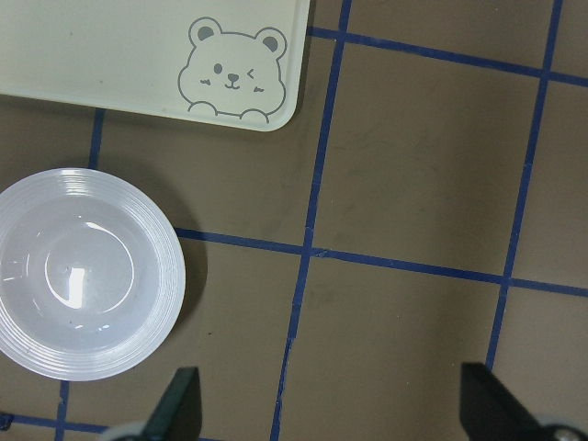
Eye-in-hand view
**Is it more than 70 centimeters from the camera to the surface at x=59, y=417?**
no

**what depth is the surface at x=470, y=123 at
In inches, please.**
19.1 inches

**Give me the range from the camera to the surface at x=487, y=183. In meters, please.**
0.491 meters

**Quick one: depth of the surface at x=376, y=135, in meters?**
0.479 meters

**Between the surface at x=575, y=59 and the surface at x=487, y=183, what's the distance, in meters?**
0.174 meters

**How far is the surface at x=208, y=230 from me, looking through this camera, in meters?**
0.476 meters

